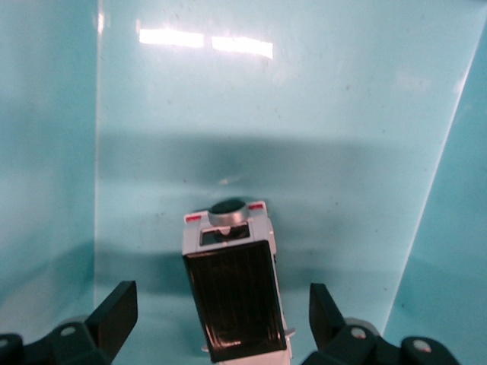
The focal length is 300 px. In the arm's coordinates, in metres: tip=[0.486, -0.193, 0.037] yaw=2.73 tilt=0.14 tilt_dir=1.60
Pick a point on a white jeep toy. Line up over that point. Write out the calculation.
White jeep toy: at (233, 286)
Where the gripper would land: (225, 290)
Offset right in the image ≈ 0.004 m
Offset up in the image ≈ 0.011 m
Image right, in the arm's axes = (cos(yaw), sin(yaw)) = (cos(2.73), sin(2.73)) = (-0.916, 0.400)
Image up, in the arm's axes = (-sin(yaw), cos(yaw)) = (-0.400, -0.916)
Move = offset right × image right + offset up × image up = 0.004 × (-0.916, 0.400) + 0.011 × (-0.400, -0.916) = (-0.008, -0.008) m
Target = tip + move = (0.486, -0.193) + (-0.008, -0.008) = (0.478, -0.201) m
Length of the move = √((-0.008)² + (-0.008)²) = 0.011 m
Lined up already (within 0.02 m)? 0.011 < 0.02, so yes
